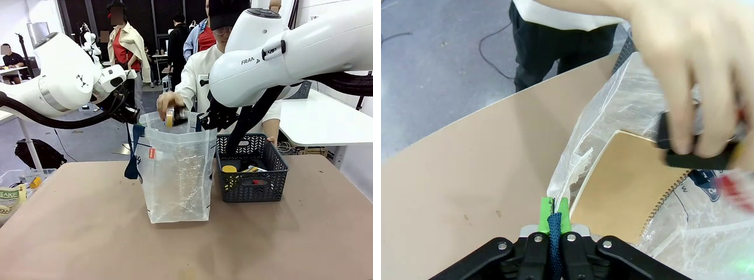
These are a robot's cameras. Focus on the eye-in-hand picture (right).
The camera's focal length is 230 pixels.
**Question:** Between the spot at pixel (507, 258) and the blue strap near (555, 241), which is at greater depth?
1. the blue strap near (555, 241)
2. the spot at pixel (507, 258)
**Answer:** 1.

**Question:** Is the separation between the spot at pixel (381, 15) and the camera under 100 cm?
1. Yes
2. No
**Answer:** 2.

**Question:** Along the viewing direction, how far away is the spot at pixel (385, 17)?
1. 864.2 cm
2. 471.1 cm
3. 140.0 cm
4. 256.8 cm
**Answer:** 3.

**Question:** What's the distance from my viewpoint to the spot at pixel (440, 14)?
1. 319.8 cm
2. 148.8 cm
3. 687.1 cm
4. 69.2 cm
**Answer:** 2.

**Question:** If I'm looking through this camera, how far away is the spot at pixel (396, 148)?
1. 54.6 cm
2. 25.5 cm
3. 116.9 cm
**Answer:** 3.

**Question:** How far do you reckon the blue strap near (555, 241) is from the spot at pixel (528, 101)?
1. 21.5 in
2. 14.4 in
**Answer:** 2.

